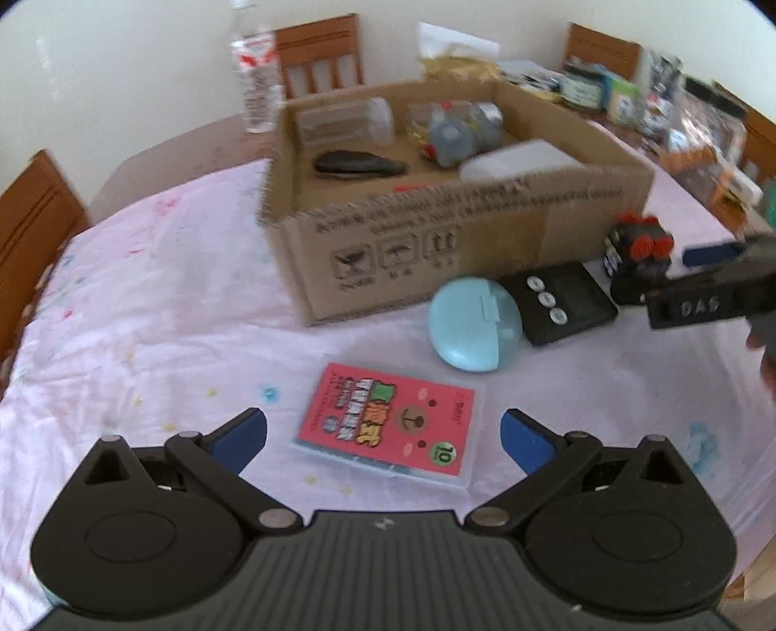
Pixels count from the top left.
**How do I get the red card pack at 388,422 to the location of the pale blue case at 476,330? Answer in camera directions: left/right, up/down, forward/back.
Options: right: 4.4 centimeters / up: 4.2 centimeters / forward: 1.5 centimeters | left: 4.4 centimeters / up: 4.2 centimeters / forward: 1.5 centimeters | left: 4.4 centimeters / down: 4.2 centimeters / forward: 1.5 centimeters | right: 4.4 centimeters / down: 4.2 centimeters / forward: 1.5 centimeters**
right: 4.4 centimeters / up: 4.2 centimeters / forward: 1.5 centimeters

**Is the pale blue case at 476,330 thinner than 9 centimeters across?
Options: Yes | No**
Yes

